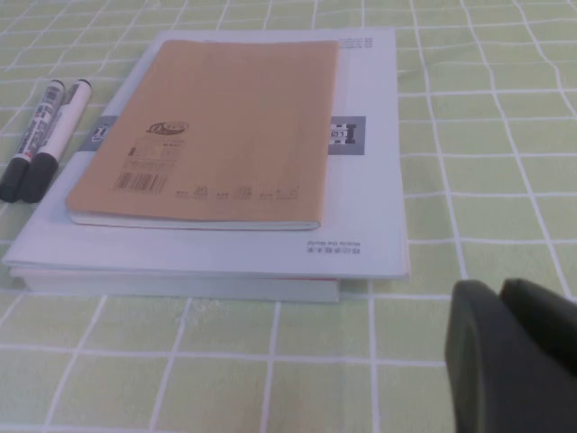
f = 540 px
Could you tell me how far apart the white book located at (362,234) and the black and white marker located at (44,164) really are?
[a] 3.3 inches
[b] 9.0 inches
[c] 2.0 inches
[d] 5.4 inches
[b] 9.0 inches
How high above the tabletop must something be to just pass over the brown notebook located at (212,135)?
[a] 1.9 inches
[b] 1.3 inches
[b] 1.3 inches
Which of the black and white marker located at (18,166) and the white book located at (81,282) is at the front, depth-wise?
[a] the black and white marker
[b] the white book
[b] the white book
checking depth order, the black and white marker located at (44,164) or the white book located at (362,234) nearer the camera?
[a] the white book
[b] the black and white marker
[a] the white book
